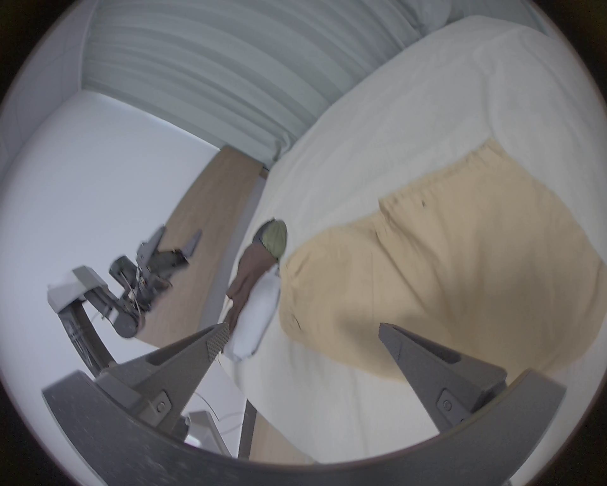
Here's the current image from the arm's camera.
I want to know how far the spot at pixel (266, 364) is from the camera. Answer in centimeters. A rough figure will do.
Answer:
It's roughly 33 cm from the lens.
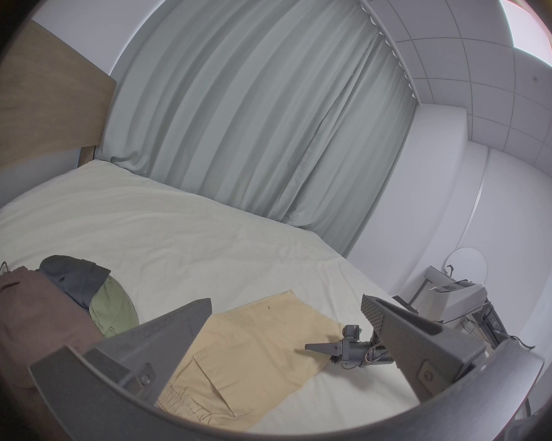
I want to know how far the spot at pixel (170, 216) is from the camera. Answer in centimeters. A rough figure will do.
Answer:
It's roughly 61 cm from the lens.
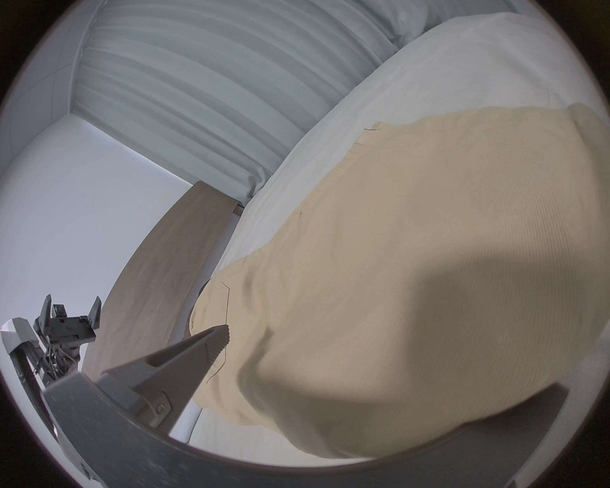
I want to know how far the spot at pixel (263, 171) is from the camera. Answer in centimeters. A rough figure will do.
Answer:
It's roughly 112 cm from the lens.
